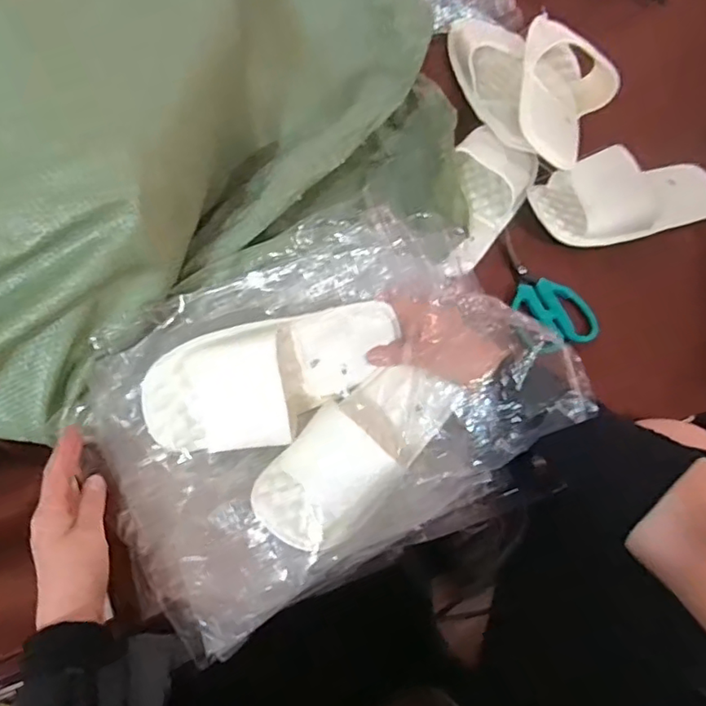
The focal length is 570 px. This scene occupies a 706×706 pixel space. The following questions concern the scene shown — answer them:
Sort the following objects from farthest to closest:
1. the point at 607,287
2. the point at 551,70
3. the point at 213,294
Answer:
the point at 551,70 → the point at 607,287 → the point at 213,294

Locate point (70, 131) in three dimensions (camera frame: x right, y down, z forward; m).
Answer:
(-0.235, -0.181, 0.476)

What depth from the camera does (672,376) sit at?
608mm

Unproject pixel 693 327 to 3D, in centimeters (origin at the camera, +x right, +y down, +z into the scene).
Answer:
(35.7, -2.4, 62.8)

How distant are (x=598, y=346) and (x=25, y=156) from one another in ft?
1.851

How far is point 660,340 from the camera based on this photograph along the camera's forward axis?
615 mm

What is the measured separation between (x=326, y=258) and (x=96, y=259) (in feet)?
0.705

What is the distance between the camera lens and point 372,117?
0.616 metres

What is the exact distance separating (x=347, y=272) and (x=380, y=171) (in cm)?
20.4

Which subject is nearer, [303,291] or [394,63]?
[303,291]

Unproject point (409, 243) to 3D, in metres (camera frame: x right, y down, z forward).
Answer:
(0.056, -0.110, 0.599)

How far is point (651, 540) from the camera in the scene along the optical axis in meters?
0.389

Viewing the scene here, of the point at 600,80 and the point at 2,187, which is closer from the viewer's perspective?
the point at 2,187

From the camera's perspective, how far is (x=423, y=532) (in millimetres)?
502

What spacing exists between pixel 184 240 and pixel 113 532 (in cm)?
27.0

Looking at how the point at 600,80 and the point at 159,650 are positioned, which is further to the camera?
the point at 600,80

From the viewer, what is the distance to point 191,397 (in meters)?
0.464

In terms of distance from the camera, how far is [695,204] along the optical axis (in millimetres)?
718

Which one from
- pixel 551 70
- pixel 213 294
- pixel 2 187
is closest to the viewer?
pixel 2 187

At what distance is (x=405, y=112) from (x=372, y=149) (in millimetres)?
67

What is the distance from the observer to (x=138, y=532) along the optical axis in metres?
0.471

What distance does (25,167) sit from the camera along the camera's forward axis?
0.457 metres

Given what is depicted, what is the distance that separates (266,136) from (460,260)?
26.3 centimetres
